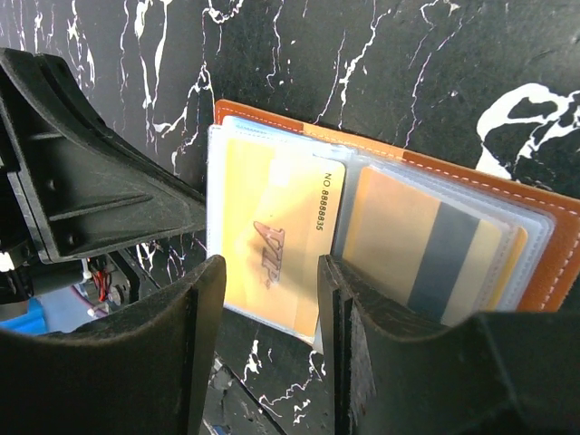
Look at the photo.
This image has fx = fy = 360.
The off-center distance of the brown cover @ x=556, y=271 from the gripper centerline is 84 millimetres right.
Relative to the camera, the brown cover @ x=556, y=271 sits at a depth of 101 millimetres.
